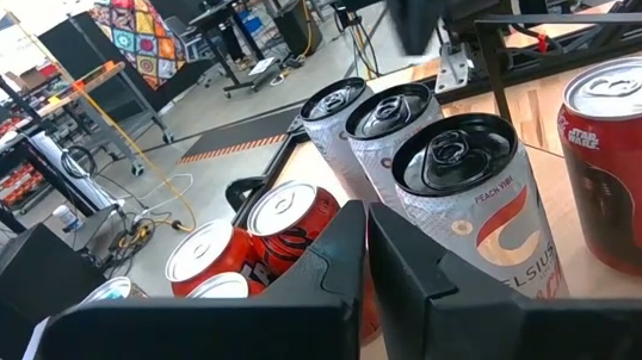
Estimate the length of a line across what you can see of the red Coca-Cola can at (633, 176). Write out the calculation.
Physical size: about 12.8 cm
Edge pixels: (633, 57), (633, 273)
Size in pixels = 273 - 57 = 216 px
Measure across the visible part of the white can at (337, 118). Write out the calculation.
Physical size: about 7.8 cm
Edge pixels: (335, 82), (341, 183)
Size in pixels = sqrt((341 - 335)^2 + (183 - 82)^2) = 101 px
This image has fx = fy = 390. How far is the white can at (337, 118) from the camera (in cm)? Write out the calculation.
Depth = focal length * physical size / size in pixels = 390 * 7.8 / 101 = 30.1 cm
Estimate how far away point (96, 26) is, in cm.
475.3
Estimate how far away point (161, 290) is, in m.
2.118
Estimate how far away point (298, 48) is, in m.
4.435
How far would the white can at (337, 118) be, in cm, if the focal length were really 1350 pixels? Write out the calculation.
Depth = focal length * physical size / size in pixels = 1350 * 7.8 / 101 = 104.3 cm
